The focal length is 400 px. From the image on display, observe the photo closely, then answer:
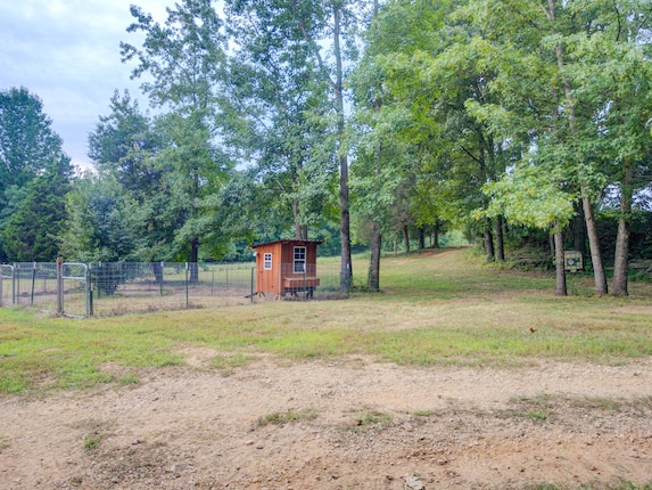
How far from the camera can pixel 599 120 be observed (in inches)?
488

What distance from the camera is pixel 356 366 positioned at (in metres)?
5.54

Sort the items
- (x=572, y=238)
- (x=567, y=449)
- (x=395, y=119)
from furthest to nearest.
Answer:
(x=572, y=238) → (x=395, y=119) → (x=567, y=449)

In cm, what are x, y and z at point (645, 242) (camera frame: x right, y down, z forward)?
(1568, -14, 1967)

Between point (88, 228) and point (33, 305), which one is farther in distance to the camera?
point (88, 228)

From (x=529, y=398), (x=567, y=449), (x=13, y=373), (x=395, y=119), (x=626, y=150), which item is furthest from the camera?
(x=395, y=119)

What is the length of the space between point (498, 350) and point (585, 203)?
8.74 meters

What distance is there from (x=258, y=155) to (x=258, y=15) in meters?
6.06

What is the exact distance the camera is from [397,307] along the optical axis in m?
12.0

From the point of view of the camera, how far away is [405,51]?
16.3 m

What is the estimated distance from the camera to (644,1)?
10.3m

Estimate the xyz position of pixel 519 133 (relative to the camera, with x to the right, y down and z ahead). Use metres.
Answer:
(6.45, -3.70, 13.42)

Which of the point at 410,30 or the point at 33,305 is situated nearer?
the point at 33,305

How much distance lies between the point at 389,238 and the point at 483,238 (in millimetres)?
11628

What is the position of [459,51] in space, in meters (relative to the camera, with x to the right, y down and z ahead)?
(4.16, -6.02, 12.57)

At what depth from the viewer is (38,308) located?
451 inches

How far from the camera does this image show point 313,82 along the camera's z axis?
1749cm

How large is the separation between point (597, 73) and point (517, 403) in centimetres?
997

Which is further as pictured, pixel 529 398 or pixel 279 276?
pixel 279 276

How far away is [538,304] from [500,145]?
834cm

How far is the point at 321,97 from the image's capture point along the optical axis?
1789 centimetres

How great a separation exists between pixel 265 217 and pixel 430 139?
8.67m

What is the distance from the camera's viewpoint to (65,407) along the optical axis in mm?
4124
